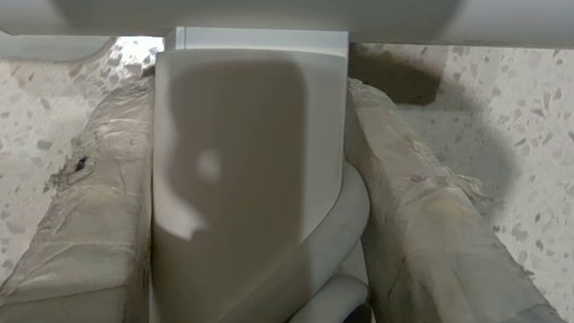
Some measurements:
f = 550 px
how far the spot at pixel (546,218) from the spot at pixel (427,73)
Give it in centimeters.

approximately 6.5 centimetres

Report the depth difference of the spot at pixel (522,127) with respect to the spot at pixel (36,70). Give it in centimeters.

approximately 2.8 centimetres

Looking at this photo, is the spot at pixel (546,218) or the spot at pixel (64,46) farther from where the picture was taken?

the spot at pixel (546,218)

